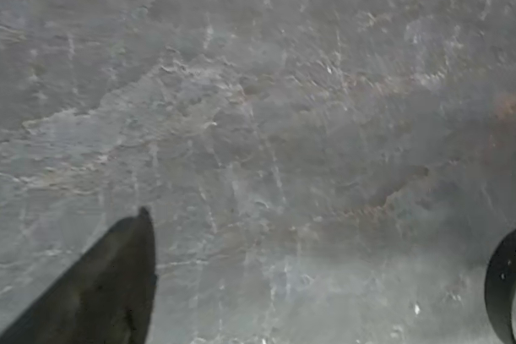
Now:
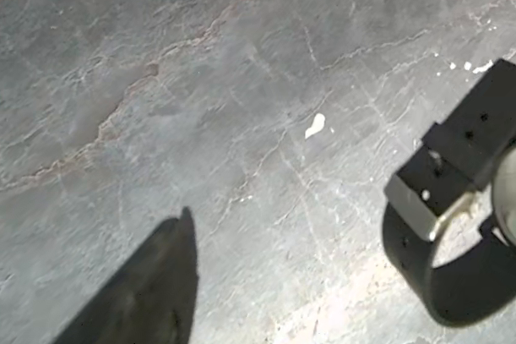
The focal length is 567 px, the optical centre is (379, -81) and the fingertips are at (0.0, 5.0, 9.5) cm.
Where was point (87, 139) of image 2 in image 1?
[378, 203]
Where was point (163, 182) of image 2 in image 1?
[411, 257]
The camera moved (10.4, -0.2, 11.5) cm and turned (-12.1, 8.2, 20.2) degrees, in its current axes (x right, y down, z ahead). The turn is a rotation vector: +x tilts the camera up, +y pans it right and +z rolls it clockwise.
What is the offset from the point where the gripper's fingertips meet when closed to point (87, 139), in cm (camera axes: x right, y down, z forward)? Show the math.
Match in image 1: (378, 203)
Lens distortion: small
Corrected for the turn = (378, 203) rotated by (12.1, -8.2, -20.2) degrees = (372, 66)
Shift in x = 372 - 87 = 285 px
Pixels from centre = 372 - 379 = -7 px
Depth = (focal length * move right - pixels from centre * move ahead) / shift = (567 * 10.4 - (-7) * 11.5) / 285 = (5896.8 - (-80.5)) / 285 = 5977.3 / 285 = 21.0 cm
Right of the camera ≈ -10.8 cm
Down from the camera ≈ 7.6 cm
Offset = (right, down, depth) - fingertips = (-10.8, 7.6, 21.0) - (0.0, 5.0, 9.5) = (-10.8, 2.6, 11.5) cm
Between the fingers? no
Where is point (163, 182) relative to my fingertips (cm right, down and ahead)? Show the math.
Match in image 1: (411, 257)
Lens distortion: small
Corrected for the turn = (411, 257) rotated by (12.1, -8.2, -20.2) degrees = (416, 96)
Shift in x = 416 - 163 = 253 px
Pixels from centre = 416 - 379 = 37 px
Depth = (focal length * move right - pixels from centre * move ahead) / shift = (567 * 10.4 - 37 * 11.5) / 253 = (5896.8 - 425.5) / 253 = 5471.3 / 253 = 21.6 cm
Right of the camera ≈ -8.2 cm
Down from the camera ≈ 9.4 cm
Offset = (right, down, depth) - fingertips = (-8.2, 9.4, 21.6) - (0.0, 5.0, 9.5) = (-8.2, 4.4, 12.1) cm
Between the fingers? no
